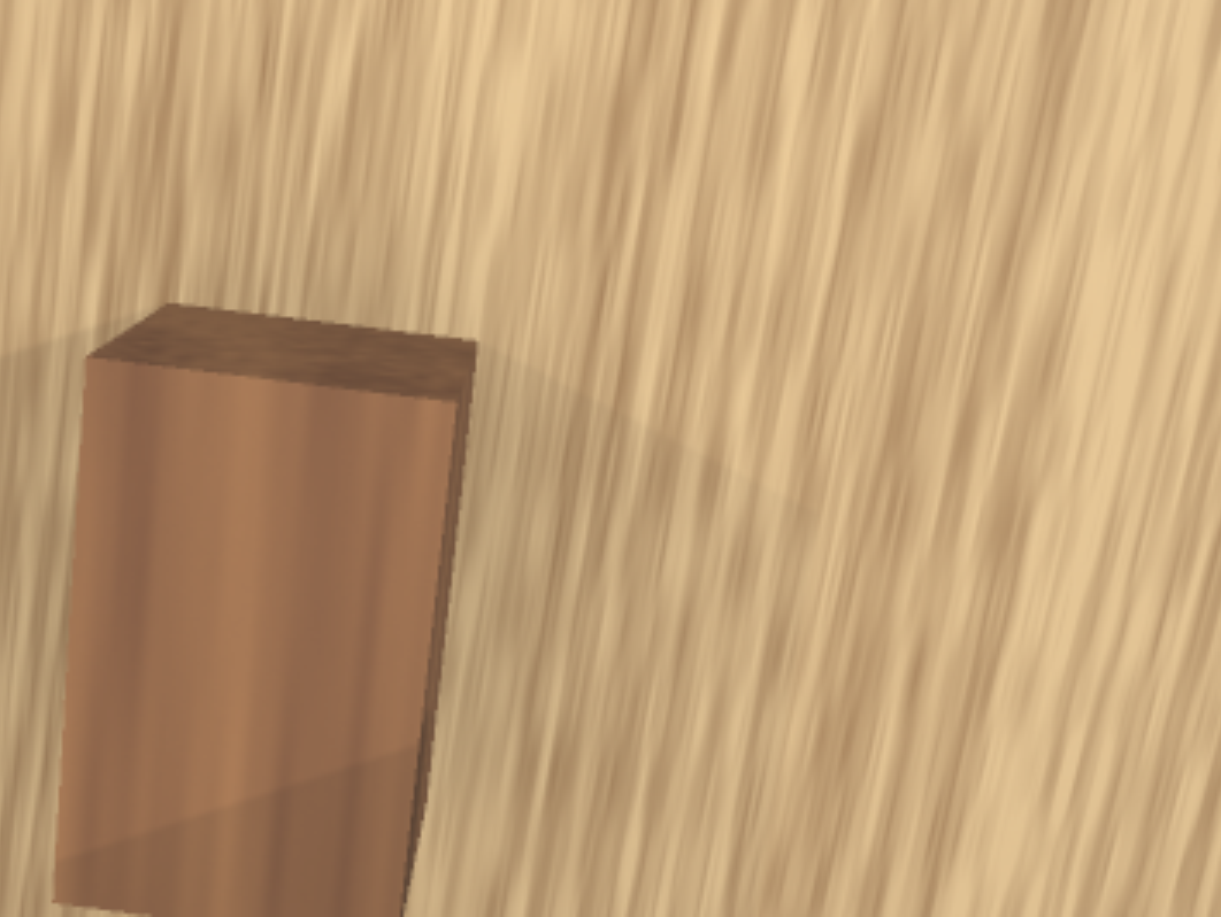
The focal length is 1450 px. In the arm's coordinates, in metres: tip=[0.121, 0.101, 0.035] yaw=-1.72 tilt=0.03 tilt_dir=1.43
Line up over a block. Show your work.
Block: pixel (256, 615)
Spot straight below the gripper: (639, 472)
Offset right in the picture ≈ -0.036 m
Offset up in the picture ≈ -0.007 m
Picture right, in the arm's axes = (cos(yaw), sin(yaw)) = (cos(-1.72), sin(-1.72)) = (-0.149, -0.989)
Picture up, in the arm's axes = (-sin(yaw), cos(yaw)) = (0.989, -0.149)
Move = offset right · picture right + offset up · picture up = -0.036 · (-0.149, -0.989) + (-0.007) · (0.989, -0.149) = (-0.002, 0.037) m
Goal = tip + move = (0.121, 0.101) + (-0.002, 0.037) = (0.119, 0.138) m
Distance to move = √((-0.002)² + 0.037²) = 0.037 m
Lined up already (within 0.02 m)? 0.037 ≥ 0.02, so no
